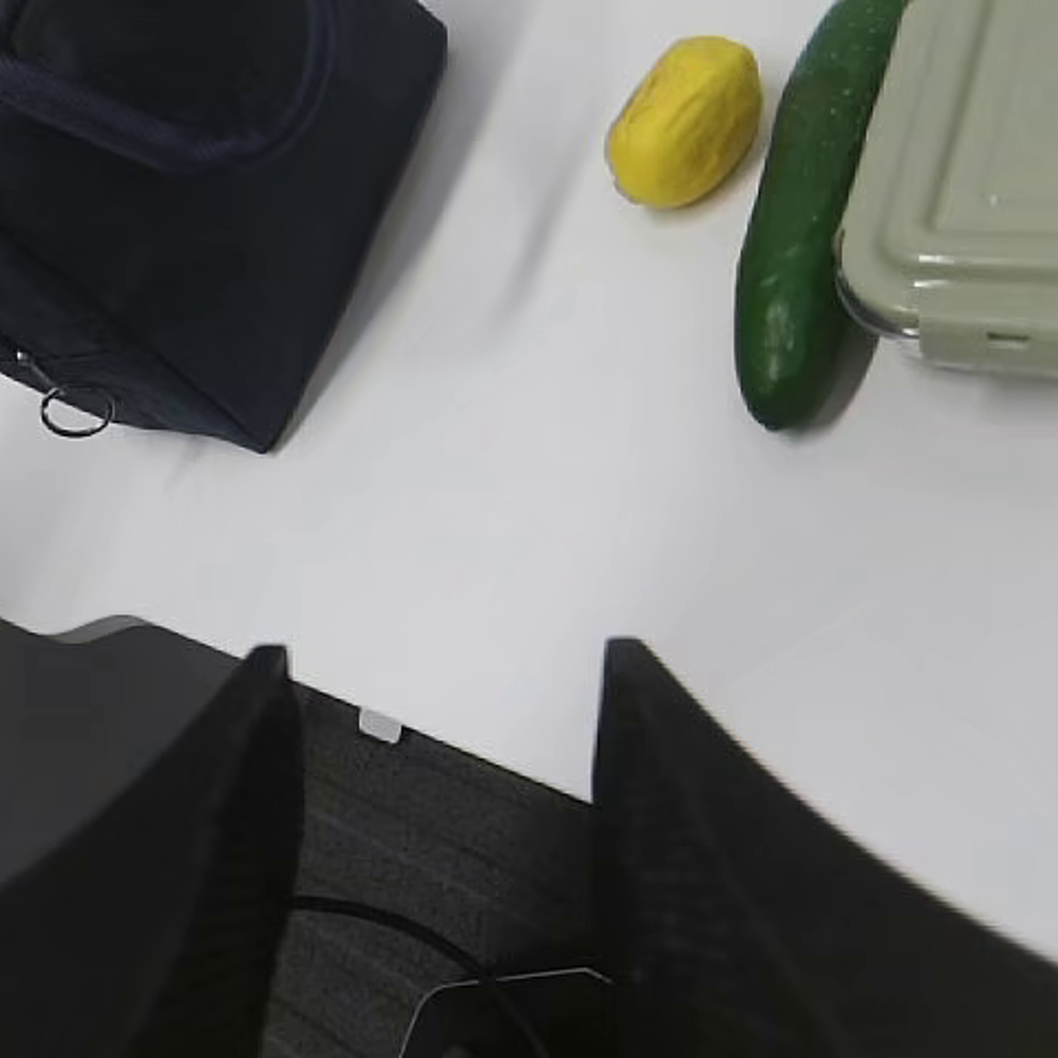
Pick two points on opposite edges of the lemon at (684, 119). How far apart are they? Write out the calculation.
Physical size ~ 4.8 cm
Opposite edges: (637, 88), (741, 158)
Size in pixels = sqrt((741 - 637)**2 + (158 - 88)**2) = 125 px
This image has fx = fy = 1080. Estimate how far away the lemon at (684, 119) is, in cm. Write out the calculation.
Distance = focal length * physical size / size in pixels = 1080 * 4.8 / 125 = 41.5 cm
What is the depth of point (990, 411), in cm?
33.8
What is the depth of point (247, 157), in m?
0.366
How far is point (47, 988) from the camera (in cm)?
6.1
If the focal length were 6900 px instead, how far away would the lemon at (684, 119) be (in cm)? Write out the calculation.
Distance = focal length * physical size / size in pixels = 6900 * 4.8 / 125 = 265.0 cm
